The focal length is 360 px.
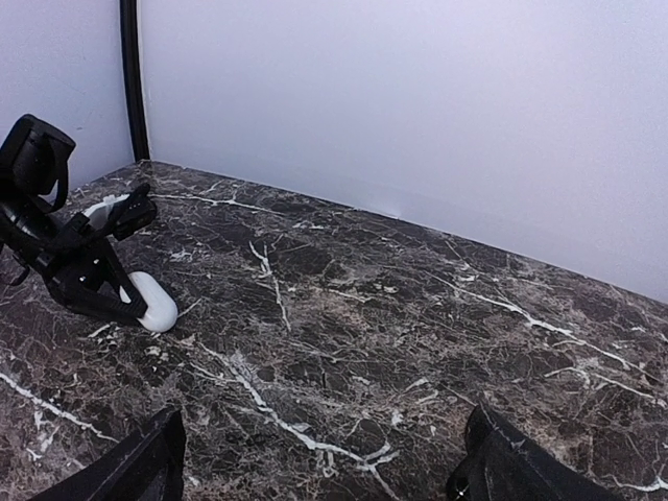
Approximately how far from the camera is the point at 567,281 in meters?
0.420

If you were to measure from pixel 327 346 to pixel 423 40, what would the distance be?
0.417 metres

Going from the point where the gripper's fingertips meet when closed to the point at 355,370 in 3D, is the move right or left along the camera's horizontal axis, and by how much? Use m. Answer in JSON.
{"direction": "right", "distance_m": 0.027}

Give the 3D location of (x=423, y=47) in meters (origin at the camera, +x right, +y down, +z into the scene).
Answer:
(0.138, -0.284, 0.431)

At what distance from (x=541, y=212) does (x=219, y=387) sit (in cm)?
47.7

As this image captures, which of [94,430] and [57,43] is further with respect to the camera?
[57,43]

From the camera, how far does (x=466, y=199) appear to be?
509 mm

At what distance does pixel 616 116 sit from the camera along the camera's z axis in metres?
0.343

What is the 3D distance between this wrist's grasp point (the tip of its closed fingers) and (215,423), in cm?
19.2

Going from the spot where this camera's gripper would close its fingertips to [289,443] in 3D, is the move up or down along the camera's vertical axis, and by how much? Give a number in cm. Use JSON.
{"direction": "down", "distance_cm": 8.9}

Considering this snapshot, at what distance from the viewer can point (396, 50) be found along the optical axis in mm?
450

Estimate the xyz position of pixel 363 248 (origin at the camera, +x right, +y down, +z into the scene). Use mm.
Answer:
(52, -3, 465)

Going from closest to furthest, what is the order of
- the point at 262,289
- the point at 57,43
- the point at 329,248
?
1. the point at 262,289
2. the point at 329,248
3. the point at 57,43

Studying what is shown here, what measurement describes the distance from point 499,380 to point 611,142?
1.178 feet

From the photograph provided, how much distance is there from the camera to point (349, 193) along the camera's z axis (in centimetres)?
59.8

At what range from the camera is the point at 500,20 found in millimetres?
363

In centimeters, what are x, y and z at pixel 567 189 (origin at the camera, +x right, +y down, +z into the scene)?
(34.7, -8.8, 42.4)

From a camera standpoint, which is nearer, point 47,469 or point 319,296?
point 47,469

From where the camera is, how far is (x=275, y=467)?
22.0 cm

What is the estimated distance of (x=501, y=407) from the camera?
262 mm

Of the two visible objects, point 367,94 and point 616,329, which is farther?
point 367,94

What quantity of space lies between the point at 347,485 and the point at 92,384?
0.230 meters

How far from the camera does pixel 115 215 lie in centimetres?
32.1

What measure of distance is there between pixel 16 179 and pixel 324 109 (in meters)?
0.447

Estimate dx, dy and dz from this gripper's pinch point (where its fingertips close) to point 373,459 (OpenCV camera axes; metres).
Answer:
(0.035, 0.099, 0.134)

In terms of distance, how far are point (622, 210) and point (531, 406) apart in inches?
13.50

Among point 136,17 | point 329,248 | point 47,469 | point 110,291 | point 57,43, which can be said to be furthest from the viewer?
point 136,17
